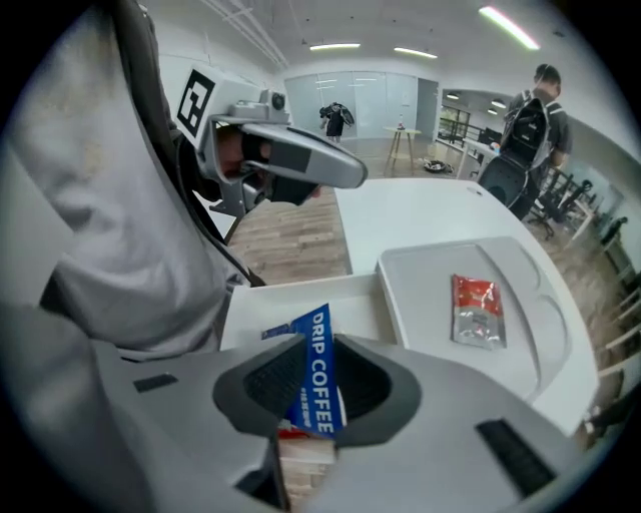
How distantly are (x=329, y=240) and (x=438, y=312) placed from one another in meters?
1.294

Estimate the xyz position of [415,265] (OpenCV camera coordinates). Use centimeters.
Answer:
(9.8, 0.6, 14.4)

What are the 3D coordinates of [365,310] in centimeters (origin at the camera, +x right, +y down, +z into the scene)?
(5.4, 6.3, 18.0)

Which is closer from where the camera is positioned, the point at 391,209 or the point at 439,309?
the point at 439,309

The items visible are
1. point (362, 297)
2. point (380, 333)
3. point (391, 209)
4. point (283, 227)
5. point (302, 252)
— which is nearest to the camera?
point (380, 333)

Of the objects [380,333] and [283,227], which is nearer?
[380,333]

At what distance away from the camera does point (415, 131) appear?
161.2 centimetres

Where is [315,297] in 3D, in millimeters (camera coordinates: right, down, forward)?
(-7, 47, 186)

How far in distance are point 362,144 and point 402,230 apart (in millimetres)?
4721

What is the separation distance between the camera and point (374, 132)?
3.994 metres

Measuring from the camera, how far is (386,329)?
16.0 cm

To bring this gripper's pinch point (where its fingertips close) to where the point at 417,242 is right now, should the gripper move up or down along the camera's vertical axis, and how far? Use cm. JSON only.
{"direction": "up", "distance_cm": 8.5}

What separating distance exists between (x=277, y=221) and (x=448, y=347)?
178.9 centimetres

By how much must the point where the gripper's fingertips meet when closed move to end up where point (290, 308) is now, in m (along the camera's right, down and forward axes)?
(-0.034, 0.011, 0.086)

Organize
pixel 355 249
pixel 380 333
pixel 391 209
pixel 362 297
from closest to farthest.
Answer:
pixel 380 333 → pixel 362 297 → pixel 355 249 → pixel 391 209

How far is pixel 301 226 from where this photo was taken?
1.569 meters

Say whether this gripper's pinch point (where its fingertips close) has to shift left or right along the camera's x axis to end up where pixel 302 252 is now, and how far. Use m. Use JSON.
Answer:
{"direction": "left", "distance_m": 0.159}

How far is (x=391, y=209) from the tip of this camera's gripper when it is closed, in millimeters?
341

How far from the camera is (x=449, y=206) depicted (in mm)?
329

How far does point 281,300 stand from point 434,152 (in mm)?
4927

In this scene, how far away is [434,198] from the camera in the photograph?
1.171ft

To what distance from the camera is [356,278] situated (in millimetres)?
163

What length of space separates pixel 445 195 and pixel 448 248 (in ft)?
1.183

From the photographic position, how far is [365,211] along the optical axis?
347 mm

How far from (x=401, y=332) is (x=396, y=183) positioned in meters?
0.474

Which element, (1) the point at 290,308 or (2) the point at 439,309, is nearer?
(2) the point at 439,309

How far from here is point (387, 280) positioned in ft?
0.432
